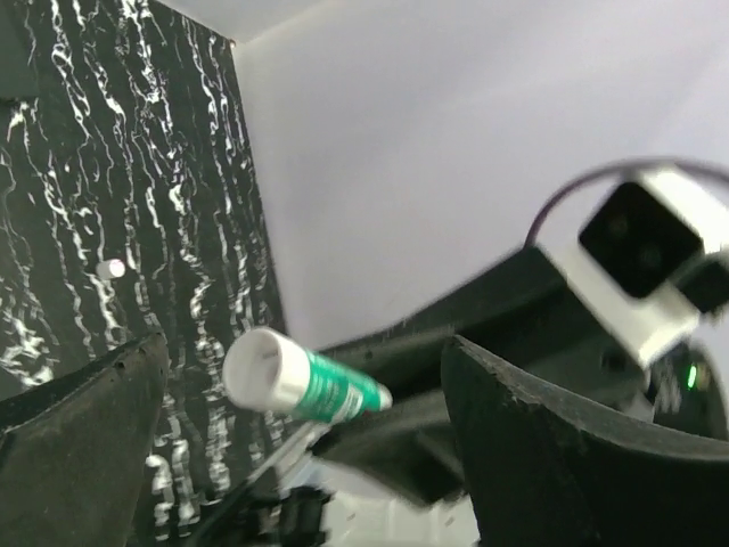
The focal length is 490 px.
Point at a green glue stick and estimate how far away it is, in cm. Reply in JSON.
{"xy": [280, 378], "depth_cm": 12.0}
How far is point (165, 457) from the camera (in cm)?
58.3
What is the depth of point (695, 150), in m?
0.634
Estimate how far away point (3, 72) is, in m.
0.446
